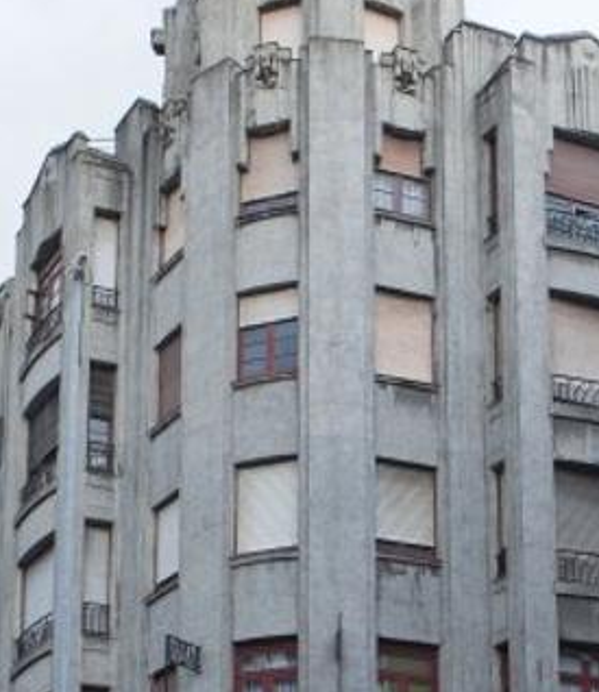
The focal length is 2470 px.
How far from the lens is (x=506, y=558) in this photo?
44610mm

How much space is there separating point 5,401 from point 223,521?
12.6m

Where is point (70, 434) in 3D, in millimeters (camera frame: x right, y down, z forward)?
(-3186, 1226, 34543)

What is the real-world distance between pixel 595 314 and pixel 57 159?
12.6 m

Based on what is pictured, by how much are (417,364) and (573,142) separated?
19.0 ft

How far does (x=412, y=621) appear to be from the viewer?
144 feet

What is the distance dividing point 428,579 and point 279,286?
20.0 feet

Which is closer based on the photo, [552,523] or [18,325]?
[552,523]

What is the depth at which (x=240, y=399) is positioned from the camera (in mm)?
45336

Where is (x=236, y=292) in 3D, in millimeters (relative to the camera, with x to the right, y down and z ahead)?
(-1177, -996, 46010)

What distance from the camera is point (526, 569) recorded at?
145 feet

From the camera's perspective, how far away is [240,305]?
4611 cm

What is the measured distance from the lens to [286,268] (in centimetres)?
4566

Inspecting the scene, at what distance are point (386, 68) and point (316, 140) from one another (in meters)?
2.36

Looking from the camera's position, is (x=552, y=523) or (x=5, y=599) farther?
(x=5, y=599)

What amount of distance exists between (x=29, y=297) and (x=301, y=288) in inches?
421

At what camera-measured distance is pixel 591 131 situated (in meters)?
48.0

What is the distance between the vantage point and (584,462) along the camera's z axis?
1793 inches

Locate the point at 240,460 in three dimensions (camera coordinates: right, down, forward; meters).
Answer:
(-1.07, 2.07, 44.91)

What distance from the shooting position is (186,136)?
48.5 metres
